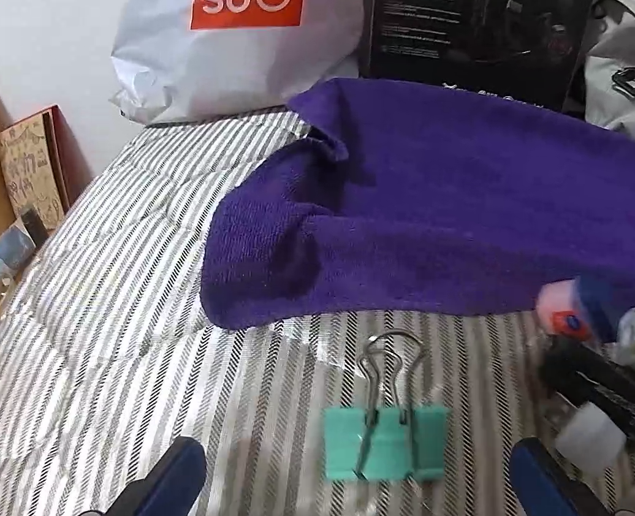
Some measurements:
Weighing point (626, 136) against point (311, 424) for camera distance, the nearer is point (311, 424).
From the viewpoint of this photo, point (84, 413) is thirteen centimetres away.
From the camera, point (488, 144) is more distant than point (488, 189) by five centimetres.
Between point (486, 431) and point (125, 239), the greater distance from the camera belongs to point (125, 239).
